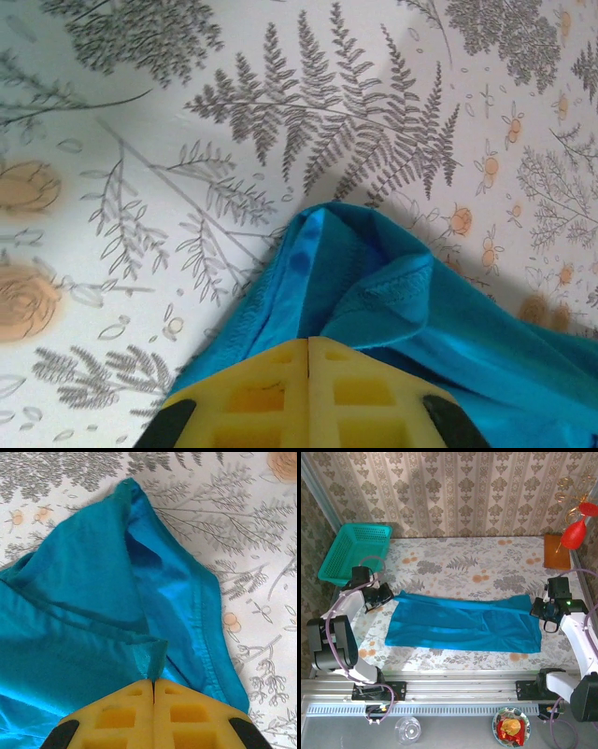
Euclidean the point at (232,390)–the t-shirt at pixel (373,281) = 10cm
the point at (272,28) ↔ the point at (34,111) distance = 10cm
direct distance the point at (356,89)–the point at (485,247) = 14cm
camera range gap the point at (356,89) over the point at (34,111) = 6cm
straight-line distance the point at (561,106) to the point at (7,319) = 35cm
